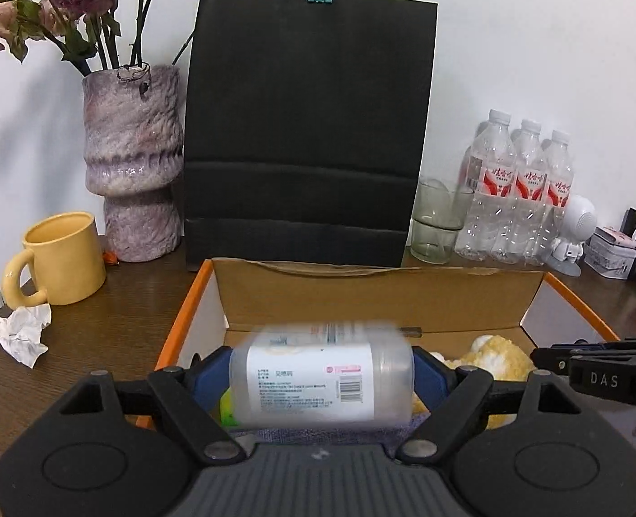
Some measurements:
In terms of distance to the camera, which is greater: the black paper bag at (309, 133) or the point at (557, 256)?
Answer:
point at (557, 256)
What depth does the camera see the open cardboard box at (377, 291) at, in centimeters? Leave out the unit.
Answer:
28.8
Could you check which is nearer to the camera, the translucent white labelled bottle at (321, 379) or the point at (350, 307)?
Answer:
translucent white labelled bottle at (321, 379)
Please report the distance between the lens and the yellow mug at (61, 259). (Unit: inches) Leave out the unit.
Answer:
11.0
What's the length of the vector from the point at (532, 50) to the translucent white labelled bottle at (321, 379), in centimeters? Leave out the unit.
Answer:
56.8
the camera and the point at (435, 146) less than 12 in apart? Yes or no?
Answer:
No
